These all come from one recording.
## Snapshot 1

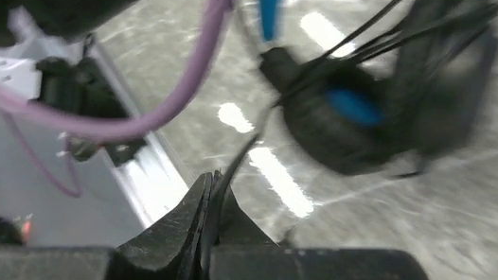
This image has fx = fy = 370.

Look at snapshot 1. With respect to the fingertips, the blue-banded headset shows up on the right side of the frame.
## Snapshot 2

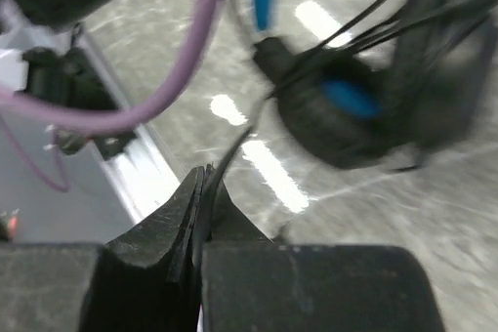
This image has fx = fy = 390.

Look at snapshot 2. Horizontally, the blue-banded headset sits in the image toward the right.
